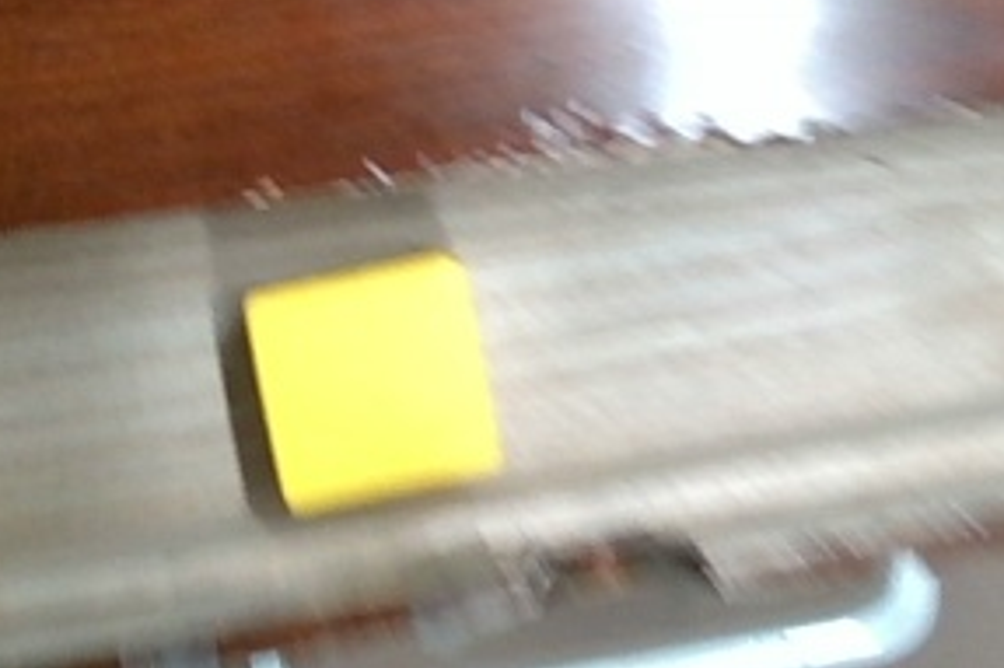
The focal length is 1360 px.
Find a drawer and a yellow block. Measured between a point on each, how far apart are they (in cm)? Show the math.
Drawer: pixel (781, 361), depth ≈ 35.8 cm
Yellow block: pixel (369, 354), depth ≈ 33.4 cm
Gap in the image plane ≈ 10.6 cm
Depth gap = 35.8 − 33.4 = 2.4 cm
Straight-line distance = √(gap in the image plane² + depth gap²) = √(10.6² + 2.4²) = 10.9 cm
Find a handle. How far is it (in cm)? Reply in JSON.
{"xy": [872, 627], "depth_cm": 33.5}
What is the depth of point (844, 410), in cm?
36.0
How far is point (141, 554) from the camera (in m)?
0.334
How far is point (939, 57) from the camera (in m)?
0.271
